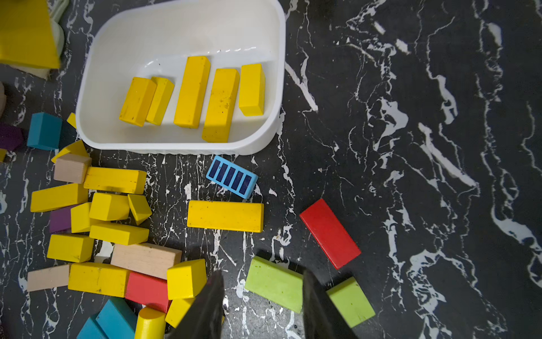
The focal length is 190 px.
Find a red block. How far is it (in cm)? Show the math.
Pixel: (341, 250)
Edge pixels: (317, 242), (341, 225)
Span in the image = √((341 - 317)² + (242 - 225)²) = 29 px
Actual span ≈ 2.9 cm
Distance from the camera = focal length · actual span / span in the image = 190 · 2.9 / 29 = 19.0 cm
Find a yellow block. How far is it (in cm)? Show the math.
Pixel: (198, 65)
Edge pixels: (185, 127), (199, 56)
Span in the image = √((199 - 185)² + (127 - 56)²) = 72 px
Actual span ≈ 9.3 cm
Distance from the camera = focal length · actual span / span in the image = 190 · 9.3 / 72 = 24.5 cm
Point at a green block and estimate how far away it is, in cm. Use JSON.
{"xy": [275, 283], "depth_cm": 19.4}
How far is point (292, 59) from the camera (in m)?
0.25
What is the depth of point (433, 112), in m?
0.20
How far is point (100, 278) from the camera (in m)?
0.24
